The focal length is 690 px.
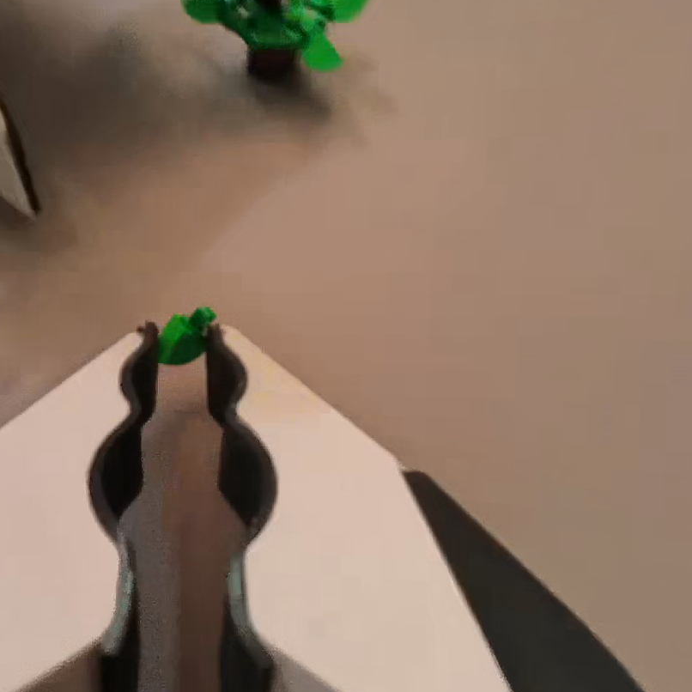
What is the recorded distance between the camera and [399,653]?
71 mm

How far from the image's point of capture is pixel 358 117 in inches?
8.36

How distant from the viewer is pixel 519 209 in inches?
8.10

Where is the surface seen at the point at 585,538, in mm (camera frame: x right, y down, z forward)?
(51, 45, 171)

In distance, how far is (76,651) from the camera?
63 millimetres

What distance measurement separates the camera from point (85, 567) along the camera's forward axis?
0.238ft

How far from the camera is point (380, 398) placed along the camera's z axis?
0.582 feet

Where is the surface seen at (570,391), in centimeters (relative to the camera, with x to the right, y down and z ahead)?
(5.1, 1.2, 18.6)

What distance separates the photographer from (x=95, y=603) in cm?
6.8

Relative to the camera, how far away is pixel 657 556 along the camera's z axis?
171 mm

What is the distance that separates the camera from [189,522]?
0.16m
